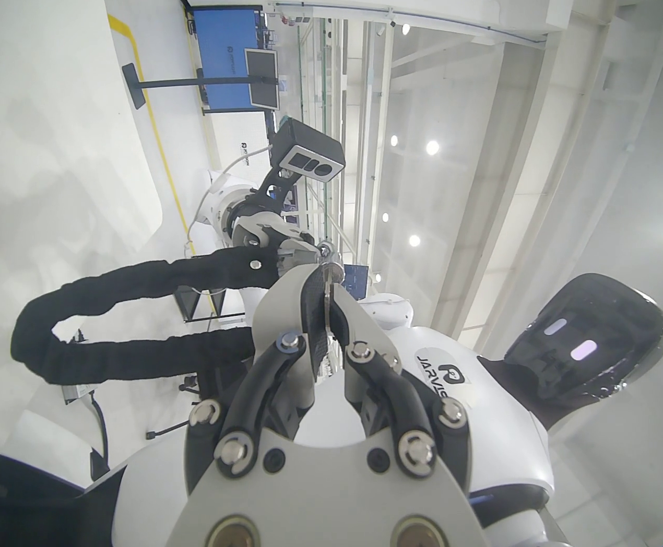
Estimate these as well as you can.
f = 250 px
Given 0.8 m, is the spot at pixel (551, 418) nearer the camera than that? Yes.
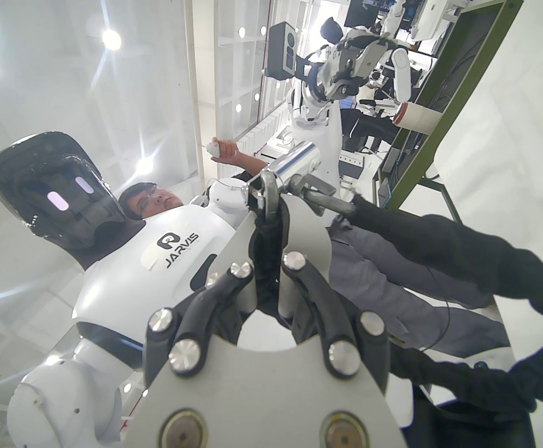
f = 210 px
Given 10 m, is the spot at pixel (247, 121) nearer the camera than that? Yes.
